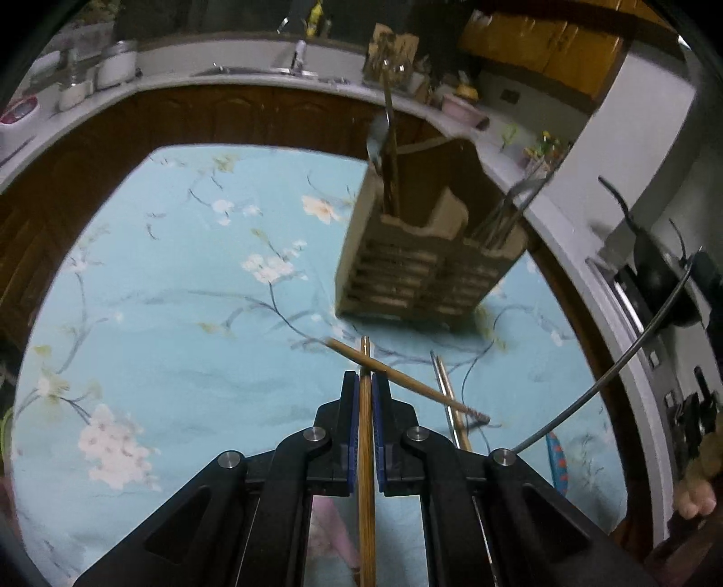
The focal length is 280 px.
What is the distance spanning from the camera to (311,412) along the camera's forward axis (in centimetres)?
20.7

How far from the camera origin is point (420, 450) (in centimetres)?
7.2

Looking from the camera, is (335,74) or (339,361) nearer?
(339,361)

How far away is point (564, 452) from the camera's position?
0.248 meters

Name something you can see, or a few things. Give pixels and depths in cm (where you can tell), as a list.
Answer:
- blue floral tablecloth (181,361): 19.2 cm
- wooden chopstick (365,452)
- wooden utensil holder (425,253): 21.8 cm
- grey cable (610,375)

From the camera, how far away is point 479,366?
289 millimetres

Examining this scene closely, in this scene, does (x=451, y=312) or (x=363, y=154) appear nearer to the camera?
(x=451, y=312)

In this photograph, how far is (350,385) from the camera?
0.367ft

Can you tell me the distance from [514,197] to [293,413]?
0.913ft

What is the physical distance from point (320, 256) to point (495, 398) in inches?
10.01

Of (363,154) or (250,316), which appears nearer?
(250,316)

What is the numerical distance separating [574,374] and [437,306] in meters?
0.281

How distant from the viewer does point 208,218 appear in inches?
11.71

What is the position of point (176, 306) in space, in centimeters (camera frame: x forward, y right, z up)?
(21.8, -17.7, 0.2)

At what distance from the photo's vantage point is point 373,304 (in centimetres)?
26.6

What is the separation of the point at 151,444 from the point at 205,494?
163 mm

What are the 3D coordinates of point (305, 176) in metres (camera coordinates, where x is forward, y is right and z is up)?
(0.420, -0.100, 0.222)

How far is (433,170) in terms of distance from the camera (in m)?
0.222
